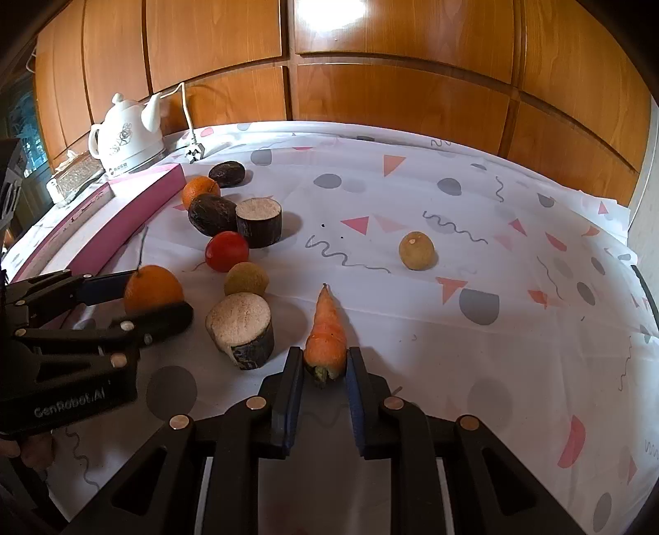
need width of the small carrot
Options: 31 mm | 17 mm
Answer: 17 mm
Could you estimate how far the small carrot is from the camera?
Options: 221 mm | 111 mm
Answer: 111 mm
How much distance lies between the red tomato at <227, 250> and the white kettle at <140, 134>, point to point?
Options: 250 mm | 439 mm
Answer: 439 mm
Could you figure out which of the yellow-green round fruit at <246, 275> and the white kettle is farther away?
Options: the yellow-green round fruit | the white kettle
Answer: the white kettle
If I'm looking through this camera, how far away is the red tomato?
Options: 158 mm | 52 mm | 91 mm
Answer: 158 mm
